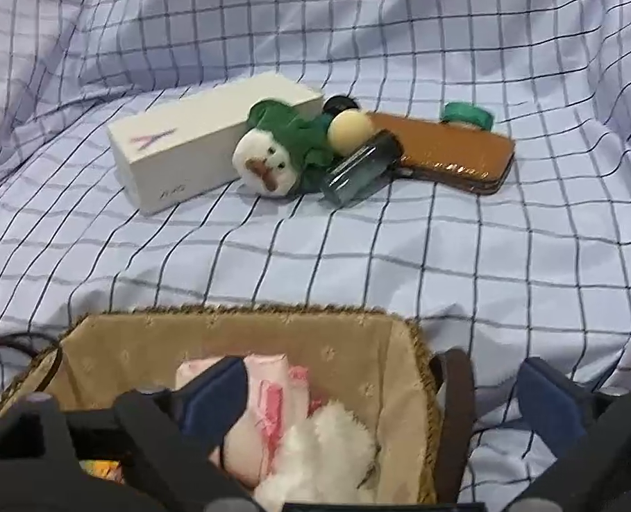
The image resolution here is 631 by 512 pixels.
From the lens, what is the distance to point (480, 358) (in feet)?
0.95

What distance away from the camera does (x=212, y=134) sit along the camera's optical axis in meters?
0.41

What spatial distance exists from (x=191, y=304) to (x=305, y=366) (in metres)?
0.08

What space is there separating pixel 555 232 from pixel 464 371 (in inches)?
6.82

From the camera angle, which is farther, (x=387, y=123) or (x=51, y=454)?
(x=387, y=123)

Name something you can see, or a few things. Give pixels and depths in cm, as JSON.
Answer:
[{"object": "checked sheet", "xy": [443, 253], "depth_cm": 33.2}, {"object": "green-hooded plush", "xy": [277, 152], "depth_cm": 37.8}]

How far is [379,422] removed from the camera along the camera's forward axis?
0.30 m

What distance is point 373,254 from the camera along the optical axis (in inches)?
12.99

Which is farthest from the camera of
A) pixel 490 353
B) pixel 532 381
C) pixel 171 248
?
pixel 171 248

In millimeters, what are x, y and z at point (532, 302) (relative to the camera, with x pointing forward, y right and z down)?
(300, 134, 30)

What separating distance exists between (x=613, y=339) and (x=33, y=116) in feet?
2.08

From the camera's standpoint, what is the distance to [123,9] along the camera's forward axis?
582 millimetres

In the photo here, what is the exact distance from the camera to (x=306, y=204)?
0.40 meters

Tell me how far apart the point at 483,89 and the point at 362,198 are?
0.828 ft

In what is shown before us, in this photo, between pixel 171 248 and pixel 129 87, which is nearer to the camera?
pixel 171 248

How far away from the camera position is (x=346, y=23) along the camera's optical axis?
22.74 inches

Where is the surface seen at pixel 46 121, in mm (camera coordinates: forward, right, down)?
(545, -327, -154)

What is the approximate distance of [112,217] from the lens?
0.41m
